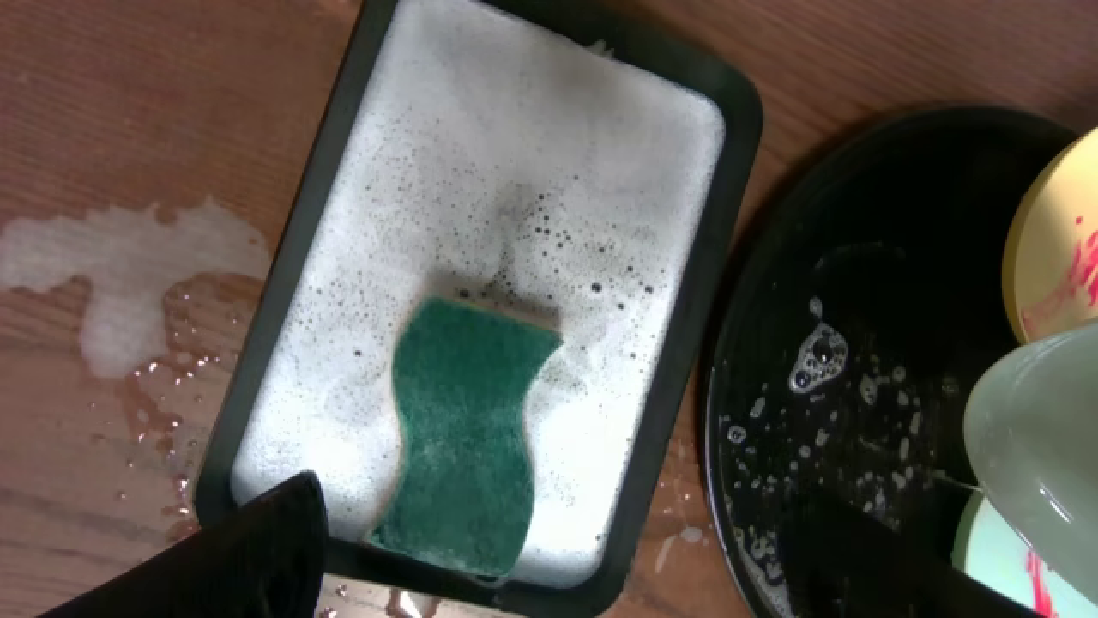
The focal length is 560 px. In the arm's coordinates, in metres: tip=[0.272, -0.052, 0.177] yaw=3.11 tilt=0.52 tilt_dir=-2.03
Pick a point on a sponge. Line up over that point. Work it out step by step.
Sponge: at (467, 428)
Spot straight below the gripper: (467, 389)
Error right in the picture ≈ 0.001 m
Error up in the picture ≈ -0.017 m
Picture right, in the arm's axes = (cos(yaw), sin(yaw)) = (cos(3.11), sin(3.11)) = (-1.000, 0.032)
Picture up, in the arm's axes = (-sin(yaw), cos(yaw)) = (-0.032, -1.000)
Move = error right × picture right + error up × picture up = 0.001 × (-1.000, 0.032) + (-0.017) × (-0.032, -1.000) = (0.000, 0.017) m
Goal = tip + move = (0.272, -0.052) + (0.000, 0.017) = (0.272, -0.035) m
Length of the move = √(0.000² + 0.017²) = 0.017 m
Lined up before the move (within 0.02 m)? 0.017 < 0.02, so yes
